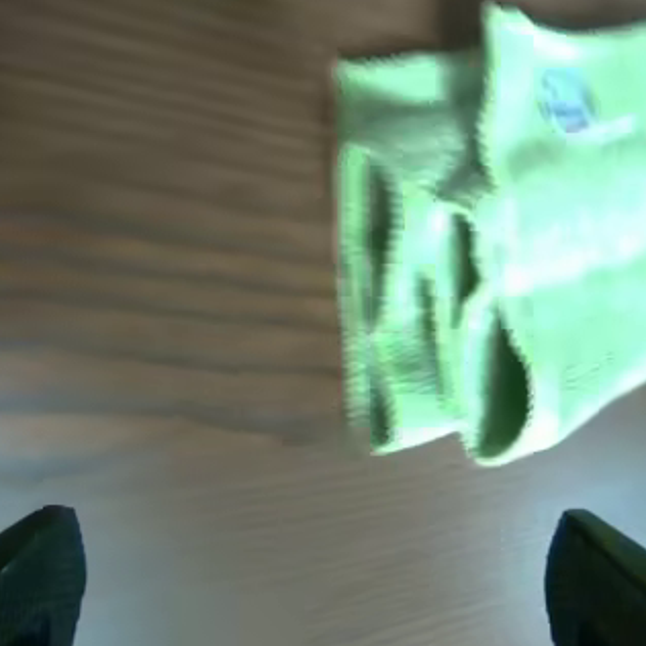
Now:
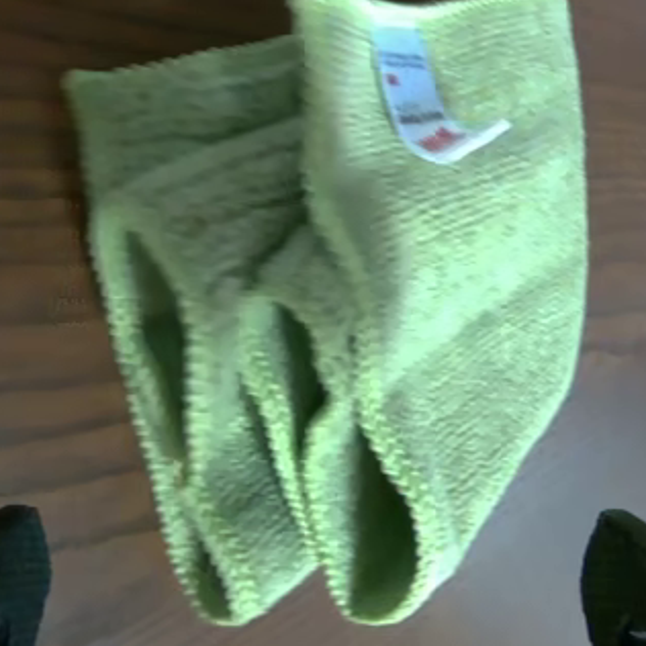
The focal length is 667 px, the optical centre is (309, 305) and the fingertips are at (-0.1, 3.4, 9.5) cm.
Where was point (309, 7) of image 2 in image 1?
[492, 25]
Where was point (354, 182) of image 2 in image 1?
[511, 142]
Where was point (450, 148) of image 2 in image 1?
[587, 134]
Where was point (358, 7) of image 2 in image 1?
[526, 28]
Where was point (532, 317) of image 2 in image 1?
out of view
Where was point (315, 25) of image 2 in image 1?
[495, 38]
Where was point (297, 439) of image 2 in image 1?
[454, 312]
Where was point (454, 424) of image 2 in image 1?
[571, 335]
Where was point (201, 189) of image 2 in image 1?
[412, 137]
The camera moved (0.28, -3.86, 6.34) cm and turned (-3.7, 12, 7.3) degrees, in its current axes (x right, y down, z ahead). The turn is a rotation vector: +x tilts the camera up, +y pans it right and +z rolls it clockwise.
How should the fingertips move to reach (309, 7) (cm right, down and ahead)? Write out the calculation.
Match in image 1: (492, 25)
Lens distortion: small
Without the rotation = (492, 25) rotated by (3.7, -12, -7.3) degrees = (312, -30)
Disparity in y = -30 − 7 = -37 px
Pixels from centre = -30 − 305 = -335 px
Depth = (focal length × move down − pixels from centre × move ahead) / disparity = (667 × (-3.86) − (-335) × 6.34) / (-37) = (-2574.62 − (-2123.9)) / (-37) = -450.72 / (-37) = 12.2 cm
Right of the camera = (x − centre x) × depth / focal length = (309 − 309) × 12.2 / 667 = 0.0 cm
Down from the camera = (y − centre y) × depth / focal length = (7 − 305) × 12.2 / 667 = -5.5 cm
From the fingertips = (right, down, depth) − fingertips = (0.0, -5.5, 12.2) − (-0.1, 3.4, 9.5) = (0.1, -8.9, 2.7) cm
Is that point where the fingertips would close? no
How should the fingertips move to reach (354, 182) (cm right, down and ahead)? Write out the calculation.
Match in image 1: (511, 142)
Lens distortion: small
Without the rotation = (511, 142) rotated by (3.7, -12, -7.3) degrees = (344, 87)
Disparity in y = 87 − 182 = -95 px
Pixels from centre = 87 − 305 = -218 px
Depth = (focal length × move down − pixels from centre × move ahead) / disparity = (667 × (-3.86) − (-218) × 6.34) / (-95) = (-2574.62 − (-1382.12)) / (-95) = -1192.5 / (-95) = 12.6 cm
Right of the camera = (x − centre x) × depth / focal length = (354 − 309) × 12.6 / 667 = 0.9 cm
Down from the camera = (y − centre y) × depth / focal length = (182 − 305) × 12.6 / 667 = -2.3 cm
From the fingertips = (right, down, depth) − fingertips = (0.9, -2.3, 12.6) − (-0.1, 3.4, 9.5) = (1.0, -5.7, 3.1) cm
Is that point where the fingertips would close? no
